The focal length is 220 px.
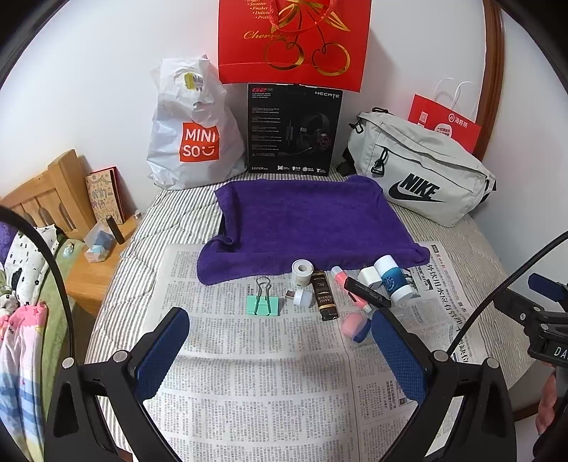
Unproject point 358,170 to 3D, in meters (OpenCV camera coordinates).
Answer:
(0.202, -0.198, 0.518)

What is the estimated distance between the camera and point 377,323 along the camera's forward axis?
0.100 metres

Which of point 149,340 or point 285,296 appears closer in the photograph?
point 149,340

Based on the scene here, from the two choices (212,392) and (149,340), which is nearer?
(149,340)

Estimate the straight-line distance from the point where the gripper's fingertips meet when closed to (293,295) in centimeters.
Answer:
17.2

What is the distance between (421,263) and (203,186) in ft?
1.660

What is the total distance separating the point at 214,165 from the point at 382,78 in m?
0.504

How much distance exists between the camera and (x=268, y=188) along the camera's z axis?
44.6 cm

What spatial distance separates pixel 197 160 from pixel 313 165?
284 mm

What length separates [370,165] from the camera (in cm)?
45.2

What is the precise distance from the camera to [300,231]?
0.387 meters

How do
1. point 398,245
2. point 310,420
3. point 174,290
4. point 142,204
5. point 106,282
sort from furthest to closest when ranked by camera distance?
point 142,204 → point 106,282 → point 398,245 → point 174,290 → point 310,420

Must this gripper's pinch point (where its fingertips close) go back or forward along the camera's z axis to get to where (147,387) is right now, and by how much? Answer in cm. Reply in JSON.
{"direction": "back", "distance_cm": 7.2}

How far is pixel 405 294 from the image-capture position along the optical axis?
0.270 m

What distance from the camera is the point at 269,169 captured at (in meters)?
0.531

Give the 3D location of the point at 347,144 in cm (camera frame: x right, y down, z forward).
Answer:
(19.2, -29.5, 56.2)

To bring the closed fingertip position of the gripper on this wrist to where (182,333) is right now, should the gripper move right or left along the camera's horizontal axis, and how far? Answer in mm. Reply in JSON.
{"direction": "left", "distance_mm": 49}

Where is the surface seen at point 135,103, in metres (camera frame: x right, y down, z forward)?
(-0.430, -0.425, 0.430)

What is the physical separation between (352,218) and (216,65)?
17.40 inches

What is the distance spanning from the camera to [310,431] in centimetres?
17.3

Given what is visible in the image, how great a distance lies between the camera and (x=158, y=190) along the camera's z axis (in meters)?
0.650

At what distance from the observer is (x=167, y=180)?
45.3 centimetres

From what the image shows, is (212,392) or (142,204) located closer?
(212,392)

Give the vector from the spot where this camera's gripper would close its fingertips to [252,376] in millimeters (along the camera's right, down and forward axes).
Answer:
(-32, 114, 86)

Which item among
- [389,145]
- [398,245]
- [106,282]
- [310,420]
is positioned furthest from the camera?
[106,282]

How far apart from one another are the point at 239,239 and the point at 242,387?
0.235m

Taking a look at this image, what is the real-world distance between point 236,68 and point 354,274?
466 millimetres
